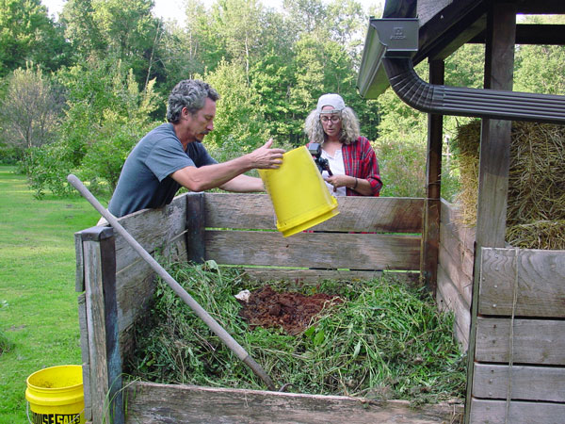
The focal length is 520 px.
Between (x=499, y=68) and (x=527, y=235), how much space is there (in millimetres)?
707

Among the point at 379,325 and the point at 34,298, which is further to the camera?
the point at 34,298

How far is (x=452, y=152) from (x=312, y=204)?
96cm

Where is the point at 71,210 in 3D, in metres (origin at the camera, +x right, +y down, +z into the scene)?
(-6.36, -0.04, 15.71)

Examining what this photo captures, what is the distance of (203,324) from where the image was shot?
2.78m

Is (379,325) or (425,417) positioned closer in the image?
(425,417)

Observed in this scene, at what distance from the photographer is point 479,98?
1950mm

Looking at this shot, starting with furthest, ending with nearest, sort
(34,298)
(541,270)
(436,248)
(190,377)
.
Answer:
1. (34,298)
2. (436,248)
3. (190,377)
4. (541,270)

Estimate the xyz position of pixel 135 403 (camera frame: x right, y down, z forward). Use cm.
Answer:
(-66, 86, 235)

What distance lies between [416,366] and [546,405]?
0.61 meters

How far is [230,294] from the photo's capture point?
342 cm

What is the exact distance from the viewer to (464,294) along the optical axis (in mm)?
2785

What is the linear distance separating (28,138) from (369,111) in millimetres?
20530

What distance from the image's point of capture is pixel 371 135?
118 ft

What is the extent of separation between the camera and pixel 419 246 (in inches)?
147

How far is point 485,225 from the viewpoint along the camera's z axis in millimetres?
2121

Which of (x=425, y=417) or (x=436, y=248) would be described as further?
(x=436, y=248)

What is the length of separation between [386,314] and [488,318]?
2.94 feet

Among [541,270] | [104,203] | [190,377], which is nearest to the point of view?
[541,270]

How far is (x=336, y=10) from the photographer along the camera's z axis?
45406mm

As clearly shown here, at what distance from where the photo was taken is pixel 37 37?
48.1m

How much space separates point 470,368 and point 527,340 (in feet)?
0.86

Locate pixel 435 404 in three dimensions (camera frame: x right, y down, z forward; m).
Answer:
(0.66, 0.83, 2.26)
